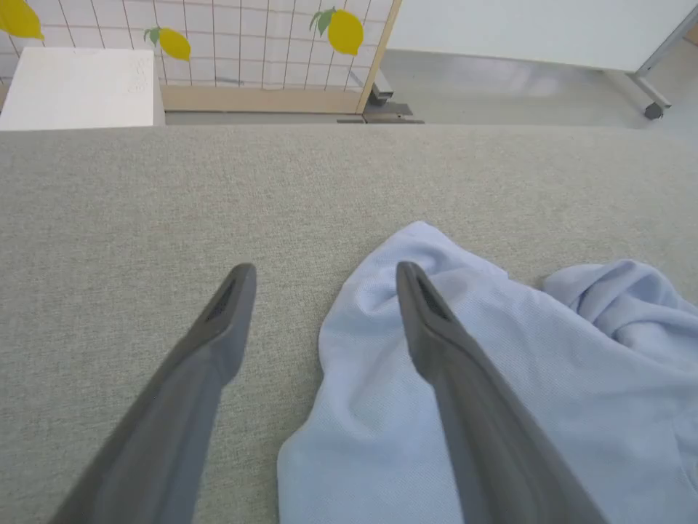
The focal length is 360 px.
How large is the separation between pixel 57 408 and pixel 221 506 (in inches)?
3.39

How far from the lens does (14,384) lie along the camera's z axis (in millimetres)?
145

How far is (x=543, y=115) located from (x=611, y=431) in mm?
1242

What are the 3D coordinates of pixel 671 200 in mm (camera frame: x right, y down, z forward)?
(347, -66, 399)

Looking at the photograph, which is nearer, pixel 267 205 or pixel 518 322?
pixel 518 322

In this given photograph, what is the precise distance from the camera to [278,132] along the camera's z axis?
290 millimetres

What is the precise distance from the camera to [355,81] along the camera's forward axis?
31.97 inches

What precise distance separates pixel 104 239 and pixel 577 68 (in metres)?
1.71

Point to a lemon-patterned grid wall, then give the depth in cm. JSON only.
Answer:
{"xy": [177, 29], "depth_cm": 59.3}

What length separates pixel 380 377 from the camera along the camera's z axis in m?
0.16

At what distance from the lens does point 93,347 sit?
0.16m

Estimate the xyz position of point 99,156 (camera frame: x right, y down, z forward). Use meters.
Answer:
(-0.174, -0.074, 0.225)

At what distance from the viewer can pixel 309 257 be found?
224 mm

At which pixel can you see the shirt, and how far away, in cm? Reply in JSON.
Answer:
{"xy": [561, 374], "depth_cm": 15.8}

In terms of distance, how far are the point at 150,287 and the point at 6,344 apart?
71 millimetres

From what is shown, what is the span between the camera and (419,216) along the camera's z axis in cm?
27.2

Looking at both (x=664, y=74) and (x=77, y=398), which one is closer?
(x=77, y=398)

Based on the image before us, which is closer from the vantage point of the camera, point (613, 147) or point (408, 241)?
point (408, 241)

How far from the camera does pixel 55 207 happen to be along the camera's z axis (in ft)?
0.64
